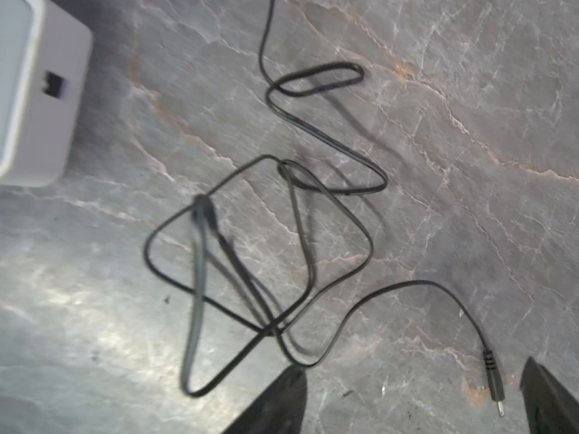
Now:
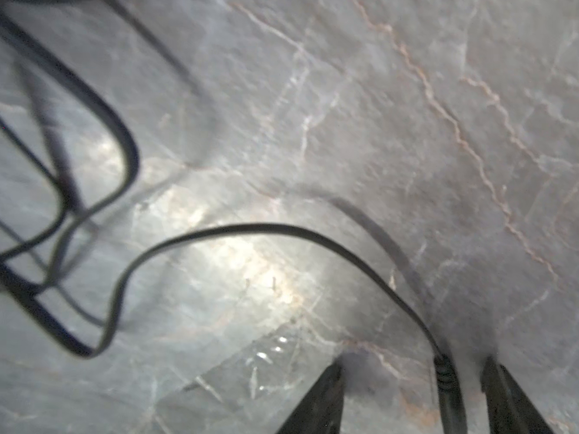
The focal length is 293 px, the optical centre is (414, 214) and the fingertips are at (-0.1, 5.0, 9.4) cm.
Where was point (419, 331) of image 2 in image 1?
[476, 336]
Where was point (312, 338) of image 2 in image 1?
[421, 348]
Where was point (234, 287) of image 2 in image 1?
[384, 321]
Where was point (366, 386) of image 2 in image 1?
[447, 378]
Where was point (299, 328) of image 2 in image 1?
[415, 342]
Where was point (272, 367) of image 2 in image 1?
[397, 371]
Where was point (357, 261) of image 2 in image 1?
[452, 296]
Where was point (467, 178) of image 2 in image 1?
[492, 256]
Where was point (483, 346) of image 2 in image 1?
[505, 343]
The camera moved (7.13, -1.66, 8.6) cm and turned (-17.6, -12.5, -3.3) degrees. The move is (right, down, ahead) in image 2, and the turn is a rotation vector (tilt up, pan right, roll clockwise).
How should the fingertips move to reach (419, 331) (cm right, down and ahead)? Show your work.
Same point in image 1: (476, 336)
Lens distortion: small
With the camera's turn undone = (476, 336) rotated by (17.6, 12.5, 3.3) degrees = (535, 249)
Parallax in x = 535 - 419 = 116 px
Pixels from centre = 535 - 414 = 121 px
Depth = (focal length * move right - pixels from centre * move ahead) / parallax = (293 * 7.13 - 121 * 8.6) / 116 = (2089.09 - 1040.6) / 116 = 1048.49 / 116 = 9.0 cm
Right of the camera ~ 0.2 cm
Down from the camera ~ 3.4 cm
Offset = (right, down, depth) - fingertips = (0.2, 3.4, 9.0) - (-0.1, 5.0, 9.4) = (0.3, -1.6, -0.4) cm
Would the fingertips close on that exact spot? maybe
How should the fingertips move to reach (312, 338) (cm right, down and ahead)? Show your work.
Same point in image 1: (421, 348)
Lens distortion: small
With the camera's turn undone = (421, 348) rotated by (17.6, 12.5, 3.3) degrees = (478, 254)
Parallax in x = 478 - 312 = 166 px
Pixels from centre = 478 - 414 = 64 px
Depth = (focal length * move right - pixels from centre * move ahead) / parallax = (293 * 7.13 - 64 * 8.6) / 166 = (2089.09 - 550.4) / 166 = 1538.69 / 166 = 9.3 cm
Right of the camera ~ -3.2 cm
Down from the camera ~ 3.7 cm
Offset = (right, down, depth) - fingertips = (-3.2, 3.7, 9.3) - (-0.1, 5.0, 9.4) = (-3.1, -1.3, -0.1) cm
Would the fingertips close on that exact spot? maybe
